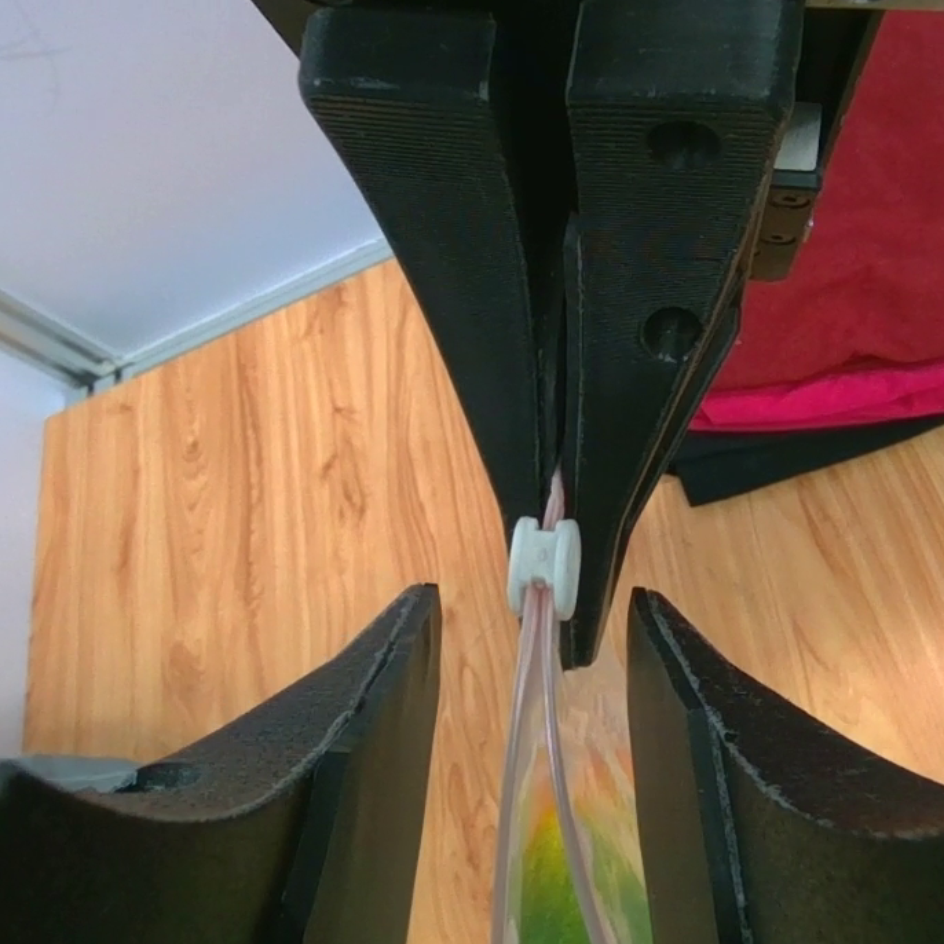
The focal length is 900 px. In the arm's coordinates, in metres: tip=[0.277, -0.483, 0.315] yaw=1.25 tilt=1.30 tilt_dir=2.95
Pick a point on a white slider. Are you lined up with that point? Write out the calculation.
White slider: pixel (546, 551)
Where the gripper would land if it went straight down: (533, 616)
Error right in the image: about 0.007 m
Error up in the image: about 0.008 m
Image right, in the arm's axes = (cos(yaw), sin(yaw)) = (cos(1.25), sin(1.25)) = (0.315, 0.949)
Image up, in the arm's axes = (-sin(yaw), cos(yaw)) = (-0.949, 0.315)
Move = error right * image right + error up * image up = 0.007 * (0.315, 0.949) + 0.008 * (-0.949, 0.315) = (-0.005, 0.009) m
New position = tip + move = (0.277, -0.483) + (-0.005, 0.009) = (0.272, -0.474) m
Length of the move = sqrt((-0.005)^2 + 0.009^2) = 0.010 m
Lined up (within 0.02 m)? 0.010 < 0.02, so yes
